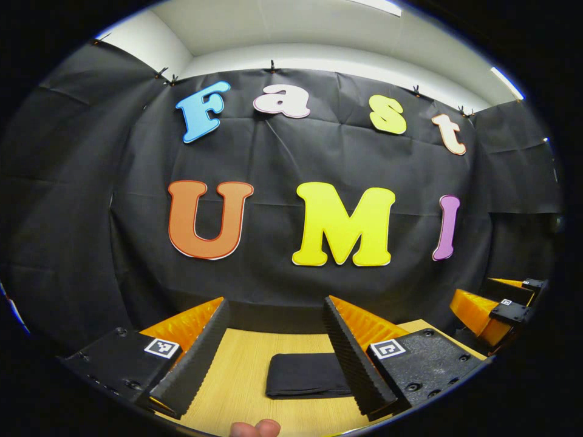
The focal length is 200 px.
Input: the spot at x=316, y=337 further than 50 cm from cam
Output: Yes
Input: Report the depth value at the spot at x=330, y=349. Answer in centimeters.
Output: 52.4 cm, roughly.
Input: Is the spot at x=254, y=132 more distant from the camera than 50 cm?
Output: Yes
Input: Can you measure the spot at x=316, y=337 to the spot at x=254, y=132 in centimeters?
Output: I get 90.3 cm.
